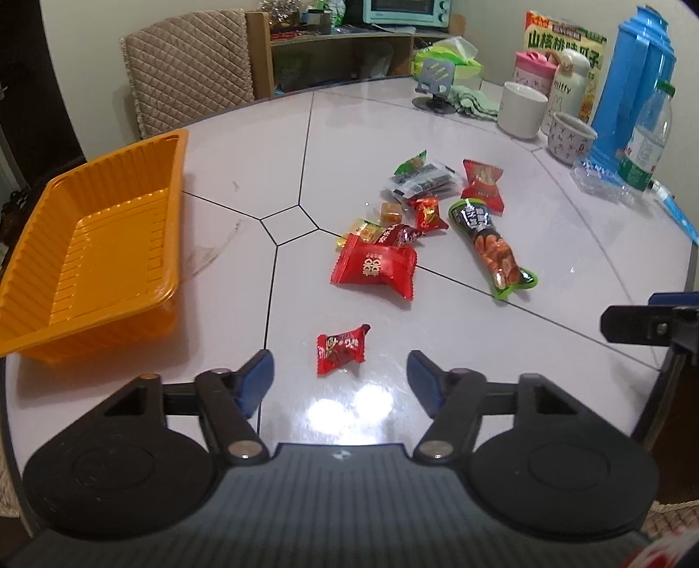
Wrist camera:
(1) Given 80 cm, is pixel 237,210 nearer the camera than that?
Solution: yes
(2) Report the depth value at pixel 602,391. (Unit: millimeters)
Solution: 201 mm
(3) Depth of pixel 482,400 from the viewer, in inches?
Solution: 3 in
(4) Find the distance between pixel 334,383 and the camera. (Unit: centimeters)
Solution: 22 cm
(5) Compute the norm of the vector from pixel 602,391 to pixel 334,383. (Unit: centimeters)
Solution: 23 cm
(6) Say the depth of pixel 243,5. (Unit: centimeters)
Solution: 90 cm
